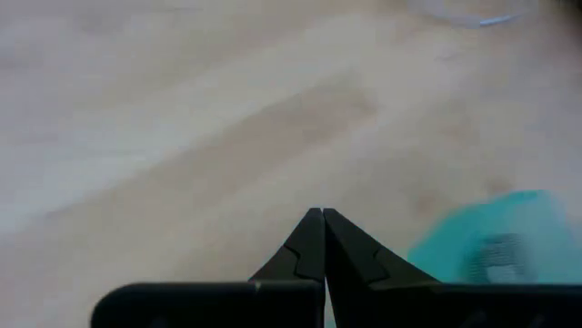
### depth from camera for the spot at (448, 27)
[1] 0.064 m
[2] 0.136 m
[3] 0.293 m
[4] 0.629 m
[3] 0.293 m

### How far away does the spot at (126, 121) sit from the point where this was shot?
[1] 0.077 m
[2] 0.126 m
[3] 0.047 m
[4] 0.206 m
[4] 0.206 m

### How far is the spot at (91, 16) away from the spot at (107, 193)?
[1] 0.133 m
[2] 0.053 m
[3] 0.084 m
[1] 0.133 m

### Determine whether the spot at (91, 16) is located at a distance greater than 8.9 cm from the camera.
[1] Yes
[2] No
[1] Yes

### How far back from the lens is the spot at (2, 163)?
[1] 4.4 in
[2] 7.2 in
[2] 7.2 in

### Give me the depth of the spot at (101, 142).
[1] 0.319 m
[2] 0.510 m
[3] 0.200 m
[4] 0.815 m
[3] 0.200 m

